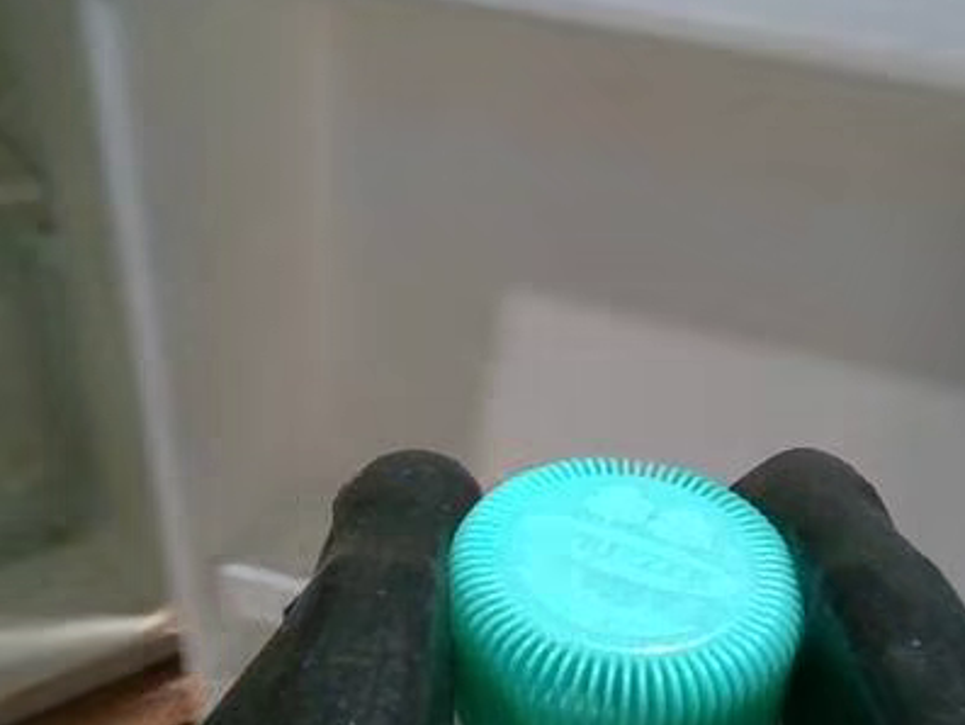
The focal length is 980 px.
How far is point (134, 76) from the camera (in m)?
0.26
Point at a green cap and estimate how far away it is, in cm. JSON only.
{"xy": [625, 599], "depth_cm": 7.6}
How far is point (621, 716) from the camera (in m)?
0.07
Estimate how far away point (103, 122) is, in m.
0.26
